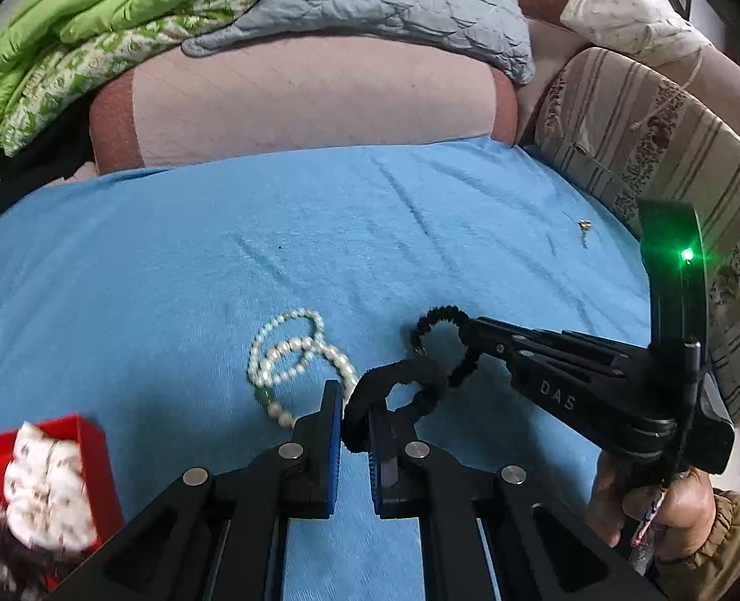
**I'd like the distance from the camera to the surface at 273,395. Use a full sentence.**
From where the picture was taken, the surface at 273,395 is about 187mm away.

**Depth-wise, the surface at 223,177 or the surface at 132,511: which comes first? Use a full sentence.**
Out of the surface at 223,177 and the surface at 132,511, closest to the camera is the surface at 132,511.

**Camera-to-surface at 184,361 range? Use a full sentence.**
The range from the camera to the surface at 184,361 is 189mm.

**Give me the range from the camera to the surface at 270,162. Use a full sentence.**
The estimated depth of the surface at 270,162 from the camera is 373mm.

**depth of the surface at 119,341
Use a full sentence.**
Judging by eye, the surface at 119,341 is 183mm from the camera.

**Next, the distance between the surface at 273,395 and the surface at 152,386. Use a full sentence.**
The real-world distance between the surface at 273,395 and the surface at 152,386 is approximately 90mm.

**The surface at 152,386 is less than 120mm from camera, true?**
No.

